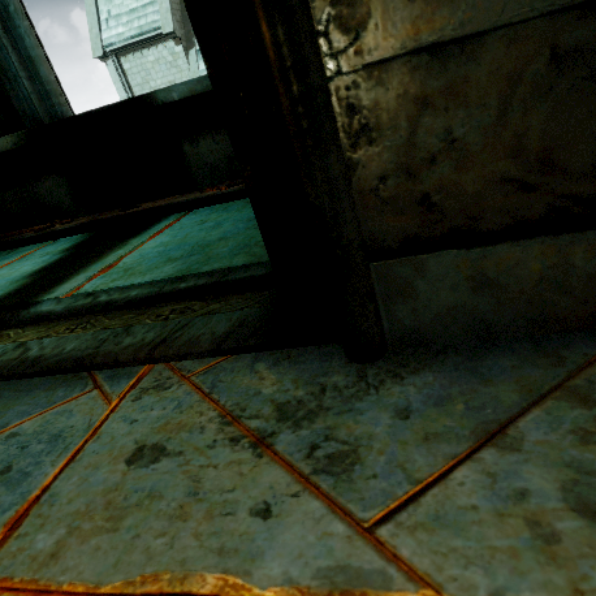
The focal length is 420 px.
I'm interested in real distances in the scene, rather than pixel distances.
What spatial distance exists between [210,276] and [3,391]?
0.65 m

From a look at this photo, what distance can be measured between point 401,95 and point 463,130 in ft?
0.37

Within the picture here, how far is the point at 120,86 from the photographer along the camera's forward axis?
25.6 m

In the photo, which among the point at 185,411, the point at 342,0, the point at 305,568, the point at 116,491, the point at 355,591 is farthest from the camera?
the point at 185,411

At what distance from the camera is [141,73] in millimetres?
25357

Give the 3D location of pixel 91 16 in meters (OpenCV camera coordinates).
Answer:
(-12.07, -16.68, 24.61)

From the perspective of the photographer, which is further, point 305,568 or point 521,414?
point 521,414

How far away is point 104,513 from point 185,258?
116cm

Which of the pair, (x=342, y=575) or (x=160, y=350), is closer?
(x=342, y=575)

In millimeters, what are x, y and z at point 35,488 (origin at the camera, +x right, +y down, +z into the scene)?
(-477, 347, 823)

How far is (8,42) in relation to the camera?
305 cm

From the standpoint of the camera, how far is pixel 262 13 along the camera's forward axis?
590 millimetres

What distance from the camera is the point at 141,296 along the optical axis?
1.48 meters

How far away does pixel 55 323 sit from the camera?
154 cm

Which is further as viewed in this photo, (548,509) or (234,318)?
(234,318)

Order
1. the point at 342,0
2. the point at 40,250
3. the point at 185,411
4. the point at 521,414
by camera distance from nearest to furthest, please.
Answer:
the point at 342,0 → the point at 521,414 → the point at 185,411 → the point at 40,250

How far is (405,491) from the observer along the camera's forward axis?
23.0 inches

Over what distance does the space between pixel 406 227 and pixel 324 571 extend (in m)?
0.53

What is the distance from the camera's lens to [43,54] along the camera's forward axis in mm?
3227

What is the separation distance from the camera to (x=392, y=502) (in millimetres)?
575

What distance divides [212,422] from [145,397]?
235 millimetres

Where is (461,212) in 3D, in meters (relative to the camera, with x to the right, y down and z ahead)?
(0.28, -0.15, 0.70)

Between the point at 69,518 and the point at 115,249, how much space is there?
5.73 ft
